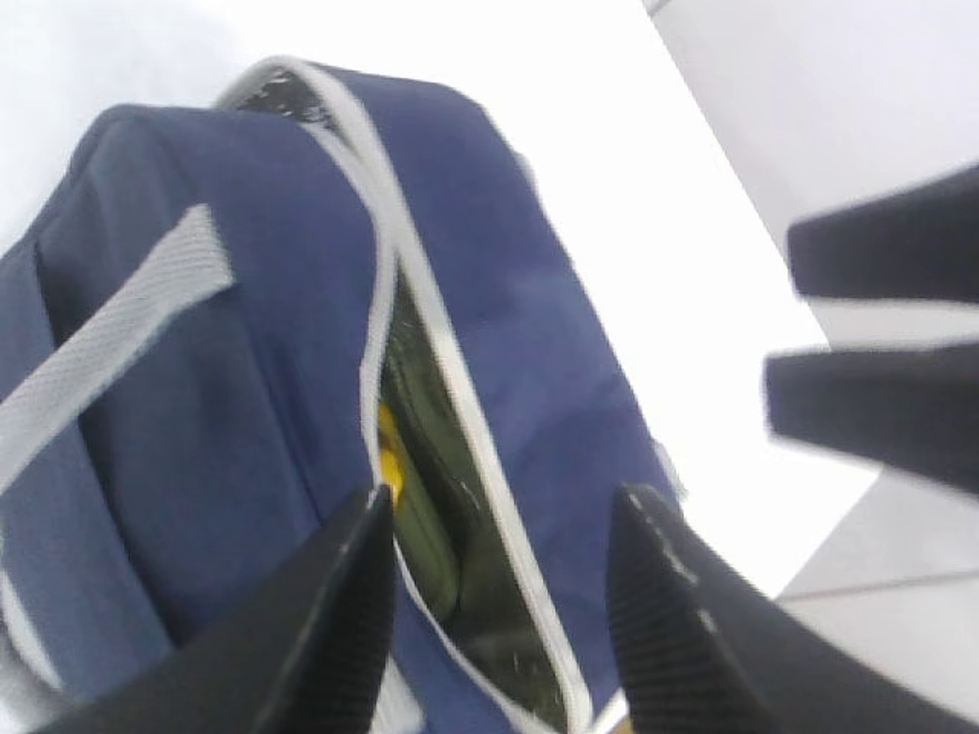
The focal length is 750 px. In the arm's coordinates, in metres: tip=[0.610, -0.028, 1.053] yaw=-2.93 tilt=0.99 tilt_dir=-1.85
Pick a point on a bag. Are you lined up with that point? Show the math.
Bag: pixel (195, 291)
Where the gripper would land, going straight down: (118, 659)
Gap right in the picture ≈ -0.045 m, after correcting for the viewing angle (in raw pixels, the point is right of the landing spot)
Gap up in the picture ≈ 0.059 m
Picture right, in the arm's axes = (cos(yaw), sin(yaw)) = (cos(-2.93), sin(-2.93)) = (-0.978, -0.210)
Picture up, in the arm's axes = (-sin(yaw), cos(yaw)) = (0.210, -0.978)
Move = gap right · picture right + gap up · picture up = -0.045 · (-0.978, -0.210) + 0.059 · (0.210, -0.978) = (0.056, -0.048) m
New position = tip + move = (0.610, -0.028) + (0.056, -0.048) = (0.666, -0.076) m
Distance to move = √(0.056² + (-0.048)²) = 0.074 m
Lined up (within 0.02 m)? 0.074 ≥ 0.02, so no
